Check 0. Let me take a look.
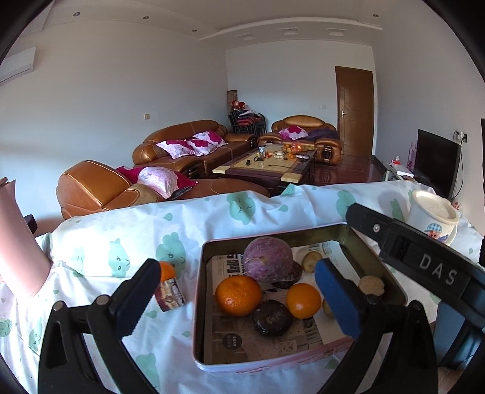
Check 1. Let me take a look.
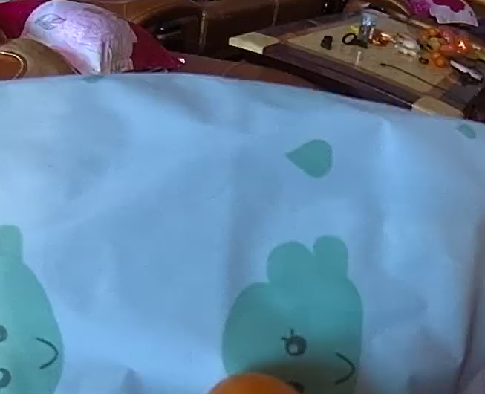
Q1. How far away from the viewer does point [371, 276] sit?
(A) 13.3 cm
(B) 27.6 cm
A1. (A) 13.3 cm

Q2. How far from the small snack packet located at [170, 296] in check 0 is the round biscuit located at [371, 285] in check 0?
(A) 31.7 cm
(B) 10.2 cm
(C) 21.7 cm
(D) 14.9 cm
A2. (C) 21.7 cm

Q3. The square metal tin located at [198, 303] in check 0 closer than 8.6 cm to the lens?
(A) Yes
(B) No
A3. (B) No

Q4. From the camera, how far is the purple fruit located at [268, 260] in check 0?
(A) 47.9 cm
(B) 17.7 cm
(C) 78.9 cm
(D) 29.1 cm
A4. (B) 17.7 cm

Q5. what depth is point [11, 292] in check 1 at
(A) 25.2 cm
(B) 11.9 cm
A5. (B) 11.9 cm

